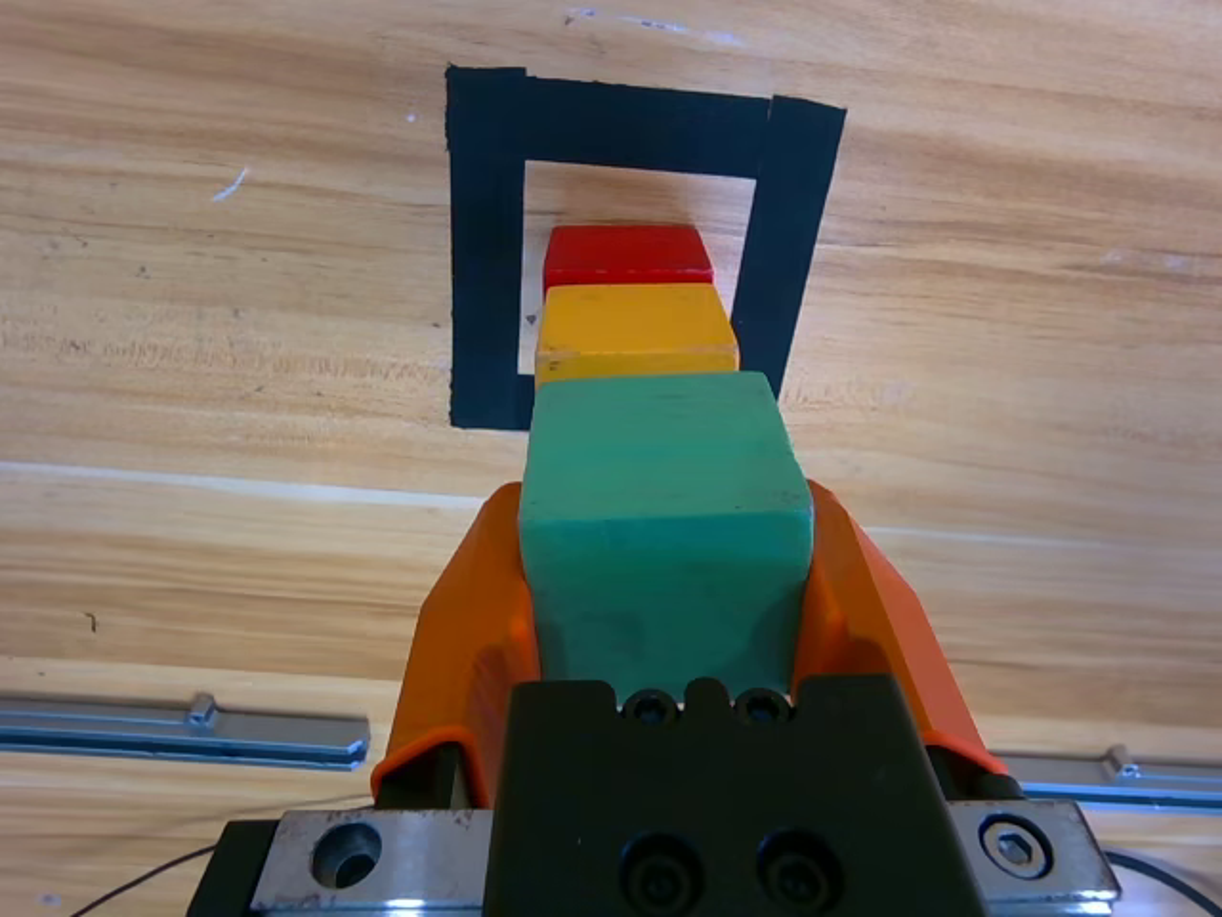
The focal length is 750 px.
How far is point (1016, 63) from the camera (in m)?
0.19
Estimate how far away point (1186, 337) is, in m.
0.23
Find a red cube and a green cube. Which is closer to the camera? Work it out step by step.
Red cube: at (629, 255), depth ~ 18.5 cm
Green cube: at (659, 518), depth ~ 10.5 cm
Depths: 10.5 < 18.5
Closer: green cube
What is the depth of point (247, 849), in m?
0.08
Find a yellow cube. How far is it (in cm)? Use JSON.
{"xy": [634, 331], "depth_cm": 15.0}
